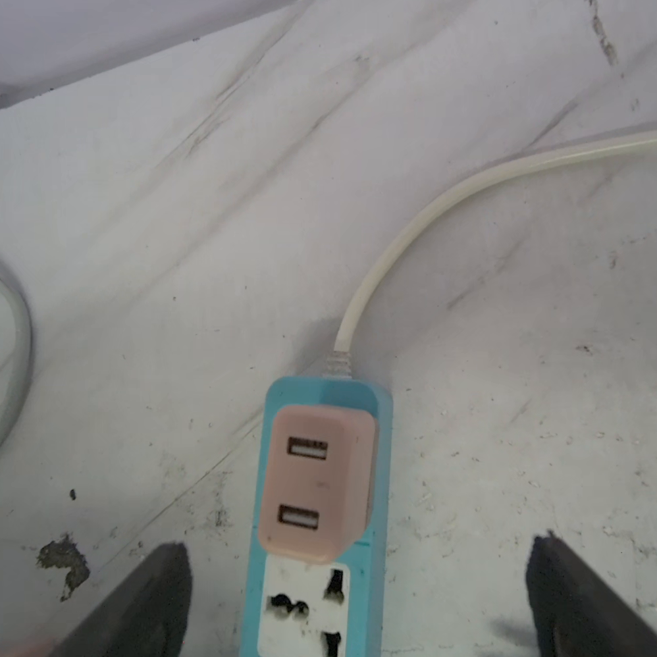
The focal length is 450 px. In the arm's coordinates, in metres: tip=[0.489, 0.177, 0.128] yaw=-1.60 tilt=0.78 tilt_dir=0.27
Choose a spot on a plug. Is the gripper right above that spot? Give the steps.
Plug: at (319, 469)
Going straight down, the gripper lands at: (415, 500)
Gap right in the image: about -0.016 m
Gap up in the image: about 0.017 m
Image right, in the arm's axes = (cos(yaw), sin(yaw)) = (cos(-1.60), sin(-1.60)) = (-0.029, -1.000)
Image up, in the arm's axes = (-sin(yaw), cos(yaw)) = (1.000, -0.029)
Move = gap right * image right + gap up * image up = -0.016 * (-0.029, -1.000) + 0.017 * (1.000, -0.029) = (0.017, 0.016) m
Goal = tip + move = (0.489, 0.177) + (0.017, 0.016) = (0.506, 0.193) m
Length of the move = sqrt(0.017^2 + 0.016^2) = 0.023 m
Lined up (within 0.02 m)? 0.023 >= 0.02, so no
